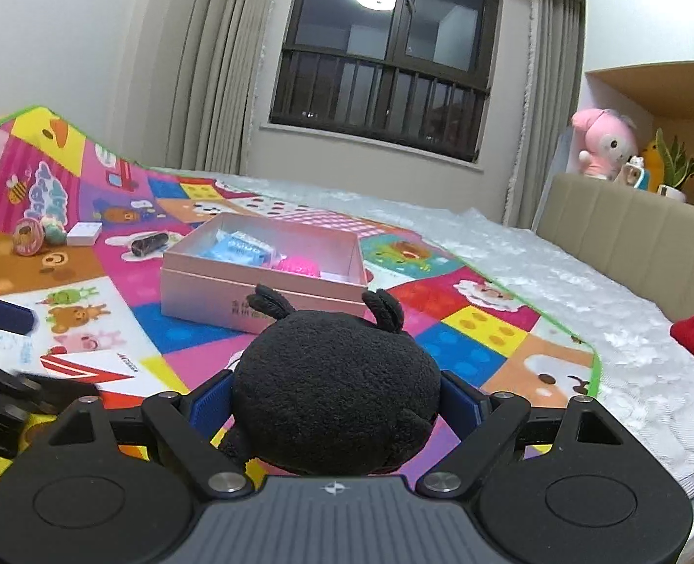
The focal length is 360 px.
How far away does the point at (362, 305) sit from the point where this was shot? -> about 0.32 m
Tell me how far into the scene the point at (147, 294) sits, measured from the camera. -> about 0.36 m
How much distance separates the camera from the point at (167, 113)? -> about 1.87 m
